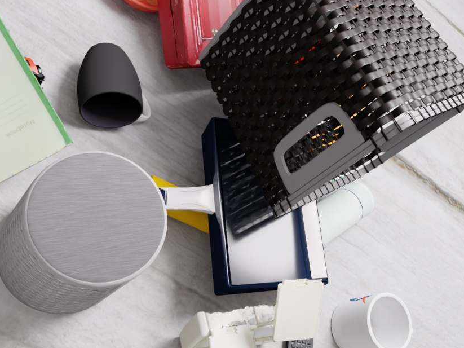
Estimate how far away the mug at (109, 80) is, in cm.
73.3
